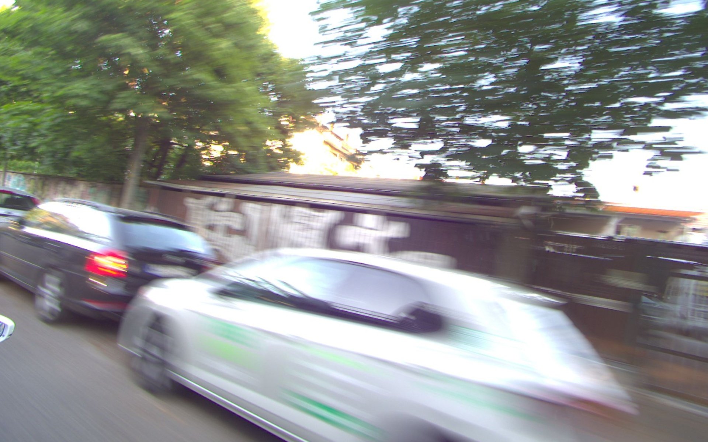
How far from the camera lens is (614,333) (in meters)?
5.12

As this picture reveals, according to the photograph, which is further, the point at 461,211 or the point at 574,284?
the point at 461,211

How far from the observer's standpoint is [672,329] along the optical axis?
190 inches

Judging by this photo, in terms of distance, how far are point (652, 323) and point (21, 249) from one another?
8657mm

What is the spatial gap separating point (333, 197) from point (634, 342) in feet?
19.8

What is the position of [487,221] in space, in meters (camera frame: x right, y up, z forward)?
(2.24, 0.15, 6.19)

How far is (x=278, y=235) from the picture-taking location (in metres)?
8.56

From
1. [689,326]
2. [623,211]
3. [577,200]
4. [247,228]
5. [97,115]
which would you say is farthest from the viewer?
[623,211]

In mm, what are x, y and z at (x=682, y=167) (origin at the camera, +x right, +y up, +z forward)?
(5171, 962, 5767)

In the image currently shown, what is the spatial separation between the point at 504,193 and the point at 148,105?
311 inches

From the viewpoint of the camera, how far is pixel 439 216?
21.8ft

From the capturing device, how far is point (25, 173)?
1887 centimetres

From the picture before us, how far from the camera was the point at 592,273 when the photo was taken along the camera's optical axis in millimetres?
5324

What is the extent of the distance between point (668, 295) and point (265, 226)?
7.53 meters

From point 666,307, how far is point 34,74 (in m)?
11.5

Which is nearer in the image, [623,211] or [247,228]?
[247,228]

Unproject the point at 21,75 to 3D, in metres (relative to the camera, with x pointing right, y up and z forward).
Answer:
(-6.45, 2.89, 7.01)

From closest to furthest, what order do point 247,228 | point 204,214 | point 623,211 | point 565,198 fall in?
point 565,198
point 247,228
point 204,214
point 623,211

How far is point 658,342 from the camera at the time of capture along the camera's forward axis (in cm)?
491

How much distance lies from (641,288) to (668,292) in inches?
11.8

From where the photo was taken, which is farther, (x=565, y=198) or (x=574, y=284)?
(x=565, y=198)

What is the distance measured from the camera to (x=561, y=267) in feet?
18.2

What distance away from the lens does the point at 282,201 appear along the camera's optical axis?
28.5 ft
